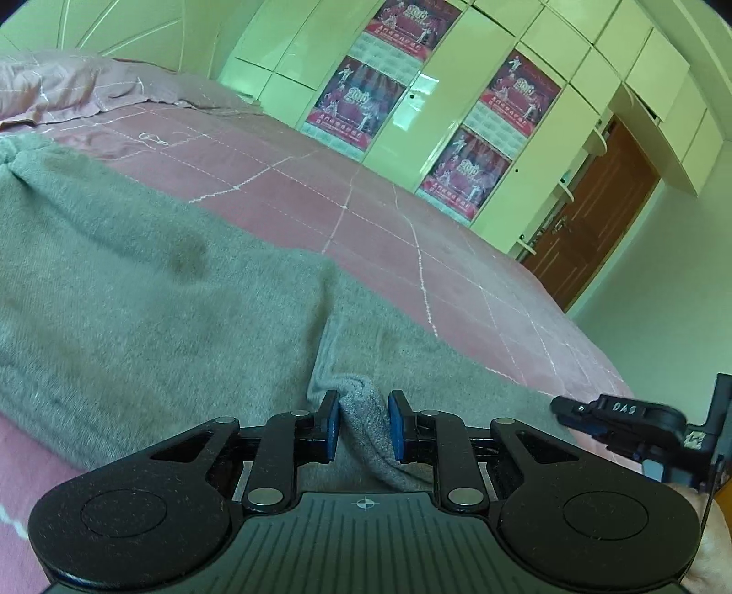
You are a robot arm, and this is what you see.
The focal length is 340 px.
For this image, determine the depth of the grey pants seen at (151, 293). Report lengths in inches. Just the number.
Answer: 6.1
Which of these two is further from the camera: point (591, 82), point (287, 299)?
Answer: point (591, 82)
Tell me the distance between point (287, 299) and the grey pants seen at (151, 293). Report lengths in inches. Just the number.
Answer: 3.3
Point (353, 147) from point (102, 437), distance, in inches? Just the number.
Answer: 76.5
Is it point (378, 152) or point (82, 318) that's farther from the camera?
Answer: point (378, 152)
What's the depth of point (102, 437) in this frame, in inches? Just the number.
Answer: 3.5
How far away from the viewer does point (353, 147) sit, in inches? Just the number.
Answer: 69.1
Estimate depth: point (474, 58). Report lengths in inches. Just the number.
Answer: 57.5
